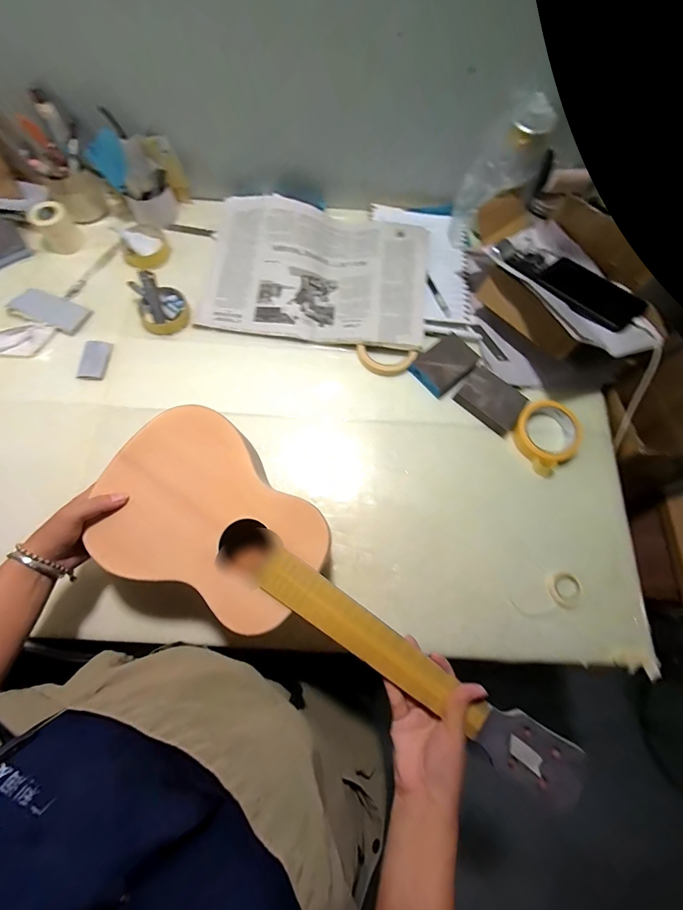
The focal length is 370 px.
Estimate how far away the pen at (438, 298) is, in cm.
63.3
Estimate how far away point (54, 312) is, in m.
0.615
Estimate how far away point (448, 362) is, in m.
0.584
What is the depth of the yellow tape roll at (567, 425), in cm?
56.8
